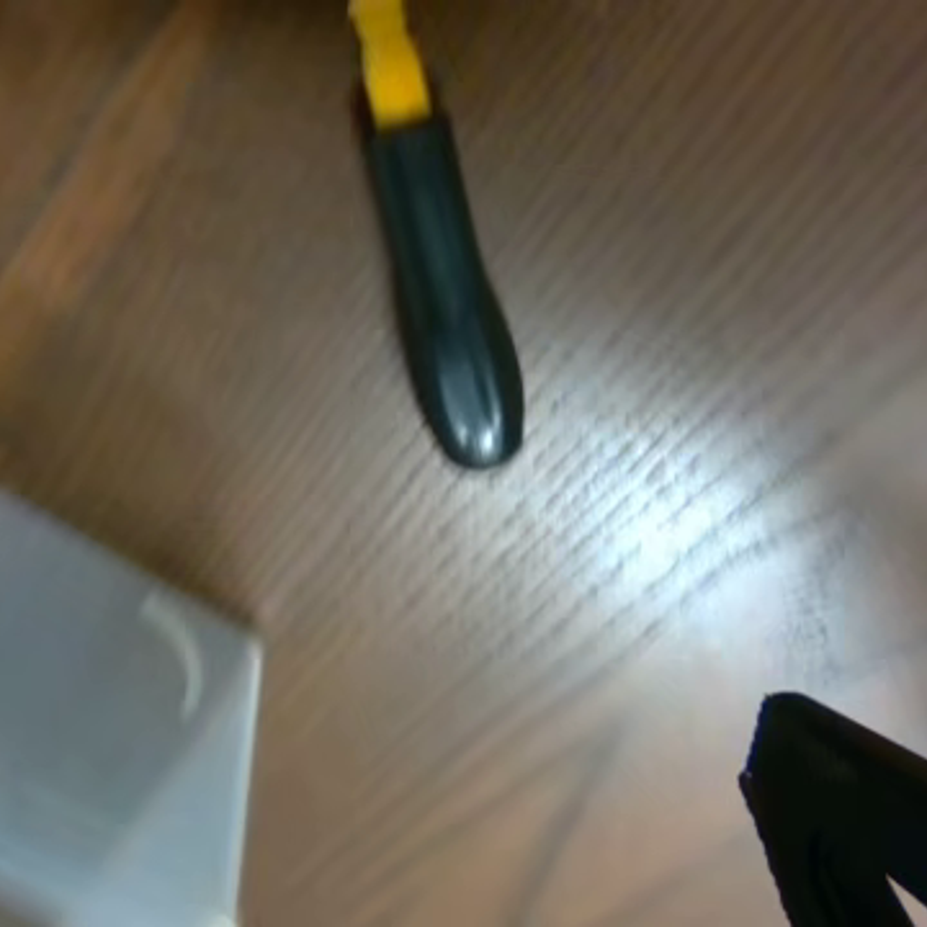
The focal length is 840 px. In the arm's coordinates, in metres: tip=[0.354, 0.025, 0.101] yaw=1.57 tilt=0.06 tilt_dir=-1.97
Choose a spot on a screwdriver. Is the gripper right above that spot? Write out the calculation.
Screwdriver: pixel (457, 333)
Where the gripper would land: (373, 416)
Gap right in the picture ~ 0.018 m
Gap up in the picture ~ 0.025 m
Picture right, in the arm's axes = (cos(yaw), sin(yaw)) = (cos(1.57), sin(1.57)) = (0.001, 1.000)
Picture up, in the arm's axes = (-sin(yaw), cos(yaw)) = (-1.000, 0.001)
Move = gap right * picture right + gap up * picture up = 0.018 * (0.001, 1.000) + 0.025 * (-1.000, 0.001) = (-0.025, 0.018) m
Goal = tip + move = (0.354, 0.025) + (-0.025, 0.018) = (0.329, 0.043) m
Distance to move = sqrt((-0.025)**2 + 0.018**2) = 0.031 m
Lined up (within 0.02 m)? 0.031 >= 0.02, so no
